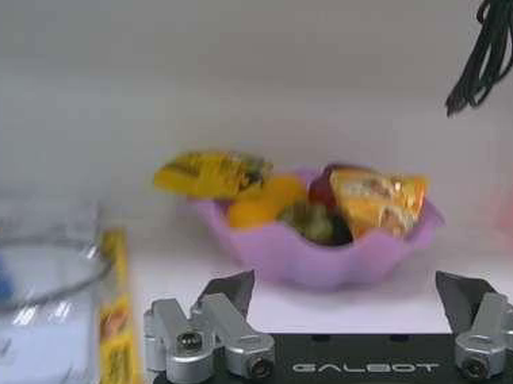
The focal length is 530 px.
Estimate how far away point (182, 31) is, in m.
0.506
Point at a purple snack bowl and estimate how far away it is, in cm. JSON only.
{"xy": [271, 249], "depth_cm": 37.8}
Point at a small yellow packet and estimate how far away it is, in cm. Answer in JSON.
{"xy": [196, 175], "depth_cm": 44.6}
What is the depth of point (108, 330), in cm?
30.7
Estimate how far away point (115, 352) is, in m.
0.288
